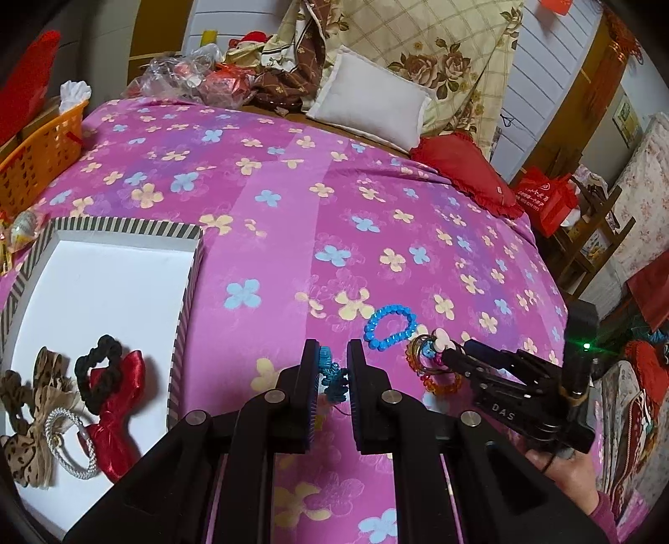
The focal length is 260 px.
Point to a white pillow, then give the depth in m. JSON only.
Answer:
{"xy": [372, 111], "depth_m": 0.721}

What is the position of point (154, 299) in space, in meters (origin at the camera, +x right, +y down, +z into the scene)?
(-0.170, 0.017, 0.198)

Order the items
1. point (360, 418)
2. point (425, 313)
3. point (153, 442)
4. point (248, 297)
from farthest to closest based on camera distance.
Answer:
point (425, 313) → point (248, 297) → point (153, 442) → point (360, 418)

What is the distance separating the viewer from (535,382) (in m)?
0.181

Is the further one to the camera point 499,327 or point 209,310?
point 499,327

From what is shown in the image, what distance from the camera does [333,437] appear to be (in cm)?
18.3

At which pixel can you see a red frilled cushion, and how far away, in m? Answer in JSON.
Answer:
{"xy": [464, 172], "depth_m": 0.665}

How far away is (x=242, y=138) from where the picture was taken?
43.4cm

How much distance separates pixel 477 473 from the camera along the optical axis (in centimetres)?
4.2

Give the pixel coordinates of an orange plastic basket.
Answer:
[40,155]

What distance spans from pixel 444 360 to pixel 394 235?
0.214 m

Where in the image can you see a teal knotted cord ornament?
(333, 379)

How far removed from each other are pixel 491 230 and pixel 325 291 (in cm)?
51.7

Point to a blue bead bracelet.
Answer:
(391, 327)

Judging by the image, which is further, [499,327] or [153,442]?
[499,327]

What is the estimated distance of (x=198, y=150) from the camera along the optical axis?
1.220ft

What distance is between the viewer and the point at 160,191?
0.272 m

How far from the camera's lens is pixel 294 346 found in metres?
0.224

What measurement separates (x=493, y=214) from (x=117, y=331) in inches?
33.41

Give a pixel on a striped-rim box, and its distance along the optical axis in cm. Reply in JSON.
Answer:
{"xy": [126, 228], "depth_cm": 20.1}

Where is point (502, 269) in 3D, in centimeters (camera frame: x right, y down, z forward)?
(35.0, -2.5, 45.6)

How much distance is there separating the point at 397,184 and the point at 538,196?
38.38 inches

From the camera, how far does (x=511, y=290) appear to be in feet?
1.381
